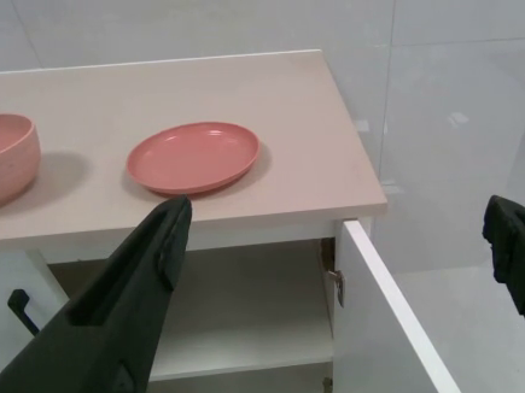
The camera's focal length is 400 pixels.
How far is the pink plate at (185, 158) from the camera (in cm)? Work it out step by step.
Real span ≈ 16.6 cm
Endpoints: (126, 165), (258, 151)
Apparent span = √((258 - 126)² + (165 - 151)²) = 133 px
Distance from the camera = focal length · real span / apparent span = 400 · 16.6 / 133 = 49.9 cm
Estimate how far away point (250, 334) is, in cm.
72.5
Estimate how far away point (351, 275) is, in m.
0.461
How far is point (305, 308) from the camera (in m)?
0.763
